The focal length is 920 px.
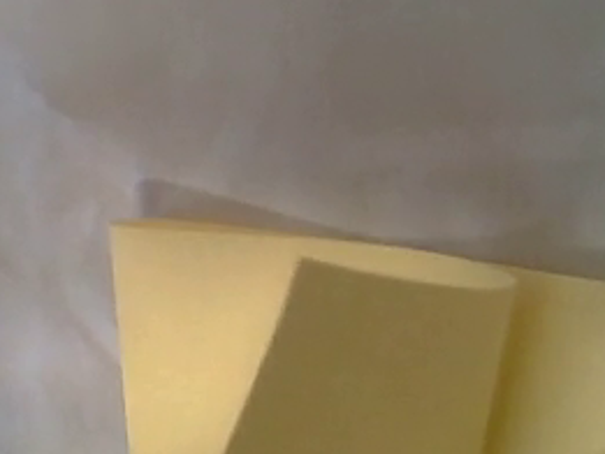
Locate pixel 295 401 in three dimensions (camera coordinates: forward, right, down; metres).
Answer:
(0.115, -0.001, 0.022)

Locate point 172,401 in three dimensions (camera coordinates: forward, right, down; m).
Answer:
(0.133, -0.019, 0.026)

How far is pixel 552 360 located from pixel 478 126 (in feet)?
0.08

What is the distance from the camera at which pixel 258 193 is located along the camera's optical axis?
0.380ft

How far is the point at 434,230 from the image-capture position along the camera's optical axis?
0.329ft

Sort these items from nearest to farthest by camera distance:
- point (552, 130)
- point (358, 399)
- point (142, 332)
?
point (552, 130), point (358, 399), point (142, 332)

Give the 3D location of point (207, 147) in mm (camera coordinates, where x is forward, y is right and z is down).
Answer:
(120, -13, -11)

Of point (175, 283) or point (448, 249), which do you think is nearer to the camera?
point (448, 249)

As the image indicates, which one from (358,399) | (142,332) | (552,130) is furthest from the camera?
(142,332)

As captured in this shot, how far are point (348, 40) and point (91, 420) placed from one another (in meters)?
0.08

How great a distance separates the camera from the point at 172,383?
0.435 ft

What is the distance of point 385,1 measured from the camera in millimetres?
99

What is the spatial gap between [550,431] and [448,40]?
0.04 metres

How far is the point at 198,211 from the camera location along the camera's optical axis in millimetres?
124

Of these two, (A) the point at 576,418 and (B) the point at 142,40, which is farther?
(B) the point at 142,40

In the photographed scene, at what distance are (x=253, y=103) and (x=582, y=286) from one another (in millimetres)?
45

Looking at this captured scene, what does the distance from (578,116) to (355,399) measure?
43mm

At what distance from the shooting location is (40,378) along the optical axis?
158 mm

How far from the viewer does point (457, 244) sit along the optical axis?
0.10 meters

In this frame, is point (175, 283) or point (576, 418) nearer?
point (576, 418)

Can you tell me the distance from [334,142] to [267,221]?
0.60 inches

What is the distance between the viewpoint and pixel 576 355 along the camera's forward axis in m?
0.09

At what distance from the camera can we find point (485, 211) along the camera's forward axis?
3.78 inches
